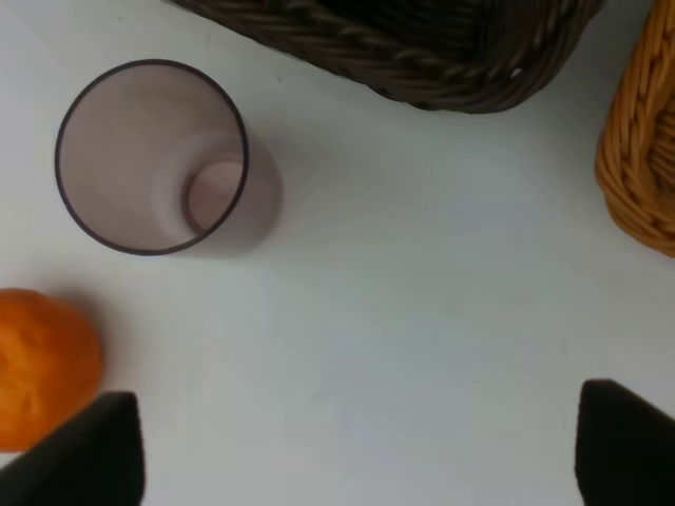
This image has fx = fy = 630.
The purple cup at <153, 159> is to the right of the end effector, true? Write 1 for yes and 0 for no.
0

Depth to the purple cup at <153, 159>, please. No need to be exact. Reply in plain English.
About 28 cm.

